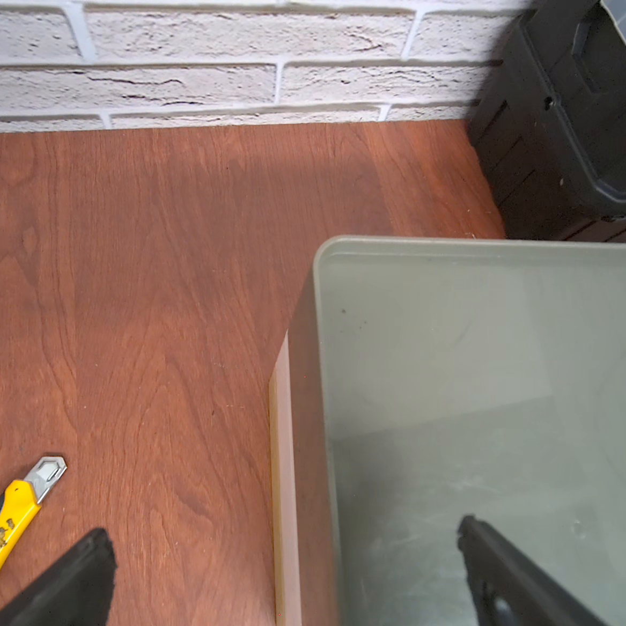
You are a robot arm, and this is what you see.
gripper right or left of the black toolbox near column 623, row 153?

left

Considering only down and up in the image, which one brings the gripper closer to the black toolbox near column 623, row 153?

up

Does pushing the gripper 0.2 meters ahead make its fingertips undershoot the black toolbox near column 623, row 153?

Yep.

